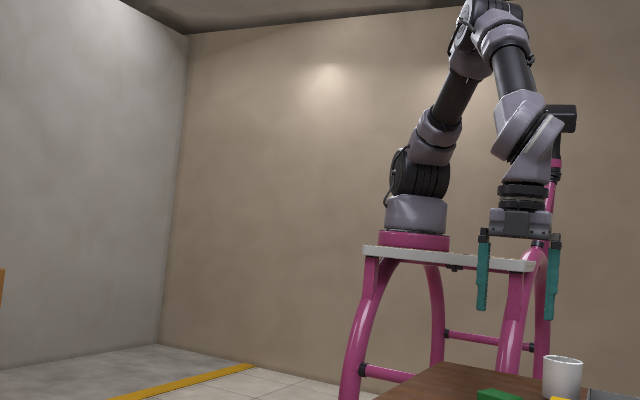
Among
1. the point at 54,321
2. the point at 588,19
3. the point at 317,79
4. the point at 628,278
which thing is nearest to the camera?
the point at 628,278

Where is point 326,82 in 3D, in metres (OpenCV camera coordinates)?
(0.049, -0.877, 4.209)

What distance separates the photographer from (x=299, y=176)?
423.1cm

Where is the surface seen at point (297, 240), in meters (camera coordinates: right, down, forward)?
(-0.167, 0.300, 4.182)

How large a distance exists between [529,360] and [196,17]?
3595 millimetres

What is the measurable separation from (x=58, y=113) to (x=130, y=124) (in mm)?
629

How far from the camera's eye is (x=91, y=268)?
405.4cm

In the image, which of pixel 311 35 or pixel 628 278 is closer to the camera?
pixel 628 278

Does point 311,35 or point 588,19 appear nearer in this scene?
point 588,19

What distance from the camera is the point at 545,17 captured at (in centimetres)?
353.8

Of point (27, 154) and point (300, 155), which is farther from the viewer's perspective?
point (300, 155)

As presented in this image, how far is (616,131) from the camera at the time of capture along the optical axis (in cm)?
328.9

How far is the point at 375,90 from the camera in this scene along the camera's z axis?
4.02 meters

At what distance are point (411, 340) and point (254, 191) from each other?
1.64 meters

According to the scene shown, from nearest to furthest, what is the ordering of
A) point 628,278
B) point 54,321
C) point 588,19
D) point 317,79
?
point 628,278
point 588,19
point 54,321
point 317,79

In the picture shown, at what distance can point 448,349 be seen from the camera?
3.60m

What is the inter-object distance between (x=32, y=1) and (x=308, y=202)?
222.7 centimetres

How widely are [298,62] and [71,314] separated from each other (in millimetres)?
2462

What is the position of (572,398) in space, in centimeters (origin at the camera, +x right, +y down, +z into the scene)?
(39.9, 31.4, 89.1)

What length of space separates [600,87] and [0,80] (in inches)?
141.19

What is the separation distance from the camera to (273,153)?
4.36 m

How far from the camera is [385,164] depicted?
392.6 cm

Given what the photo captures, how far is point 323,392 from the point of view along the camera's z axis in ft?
12.17
